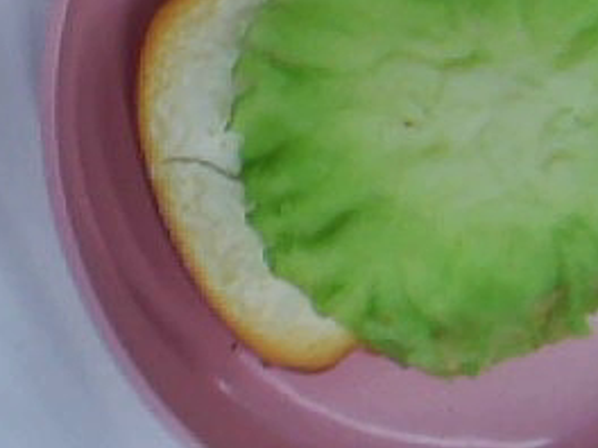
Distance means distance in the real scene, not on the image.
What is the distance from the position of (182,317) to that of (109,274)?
0.070ft

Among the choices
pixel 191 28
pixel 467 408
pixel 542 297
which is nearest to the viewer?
pixel 191 28

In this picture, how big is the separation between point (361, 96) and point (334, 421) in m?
0.083

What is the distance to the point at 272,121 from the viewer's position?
251 millimetres

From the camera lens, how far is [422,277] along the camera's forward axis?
0.264 metres

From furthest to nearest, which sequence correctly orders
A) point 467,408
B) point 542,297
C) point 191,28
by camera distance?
point 467,408
point 542,297
point 191,28

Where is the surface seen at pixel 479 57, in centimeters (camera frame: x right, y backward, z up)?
(4.1, -25.8, 3.8)

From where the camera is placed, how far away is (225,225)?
25.7 centimetres

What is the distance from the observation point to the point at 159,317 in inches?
10.51

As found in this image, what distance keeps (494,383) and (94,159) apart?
11.6cm

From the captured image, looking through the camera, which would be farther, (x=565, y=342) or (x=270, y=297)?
(x=565, y=342)

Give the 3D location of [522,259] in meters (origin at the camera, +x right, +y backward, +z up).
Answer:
(0.052, -0.268, -0.008)

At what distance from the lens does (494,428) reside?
29.4cm

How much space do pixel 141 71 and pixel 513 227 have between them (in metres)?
0.094

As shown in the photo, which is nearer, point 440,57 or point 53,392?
point 440,57

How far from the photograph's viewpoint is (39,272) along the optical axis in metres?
0.274

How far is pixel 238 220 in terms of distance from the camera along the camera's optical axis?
10.11 inches

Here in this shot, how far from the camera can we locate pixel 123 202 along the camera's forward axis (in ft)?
0.863

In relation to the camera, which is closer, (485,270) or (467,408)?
(485,270)

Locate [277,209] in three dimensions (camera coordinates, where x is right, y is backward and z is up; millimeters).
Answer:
(-5, -255, 3)

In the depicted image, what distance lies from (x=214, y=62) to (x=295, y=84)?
19mm

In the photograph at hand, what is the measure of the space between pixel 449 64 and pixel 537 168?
0.032 metres

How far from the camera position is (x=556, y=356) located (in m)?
0.298
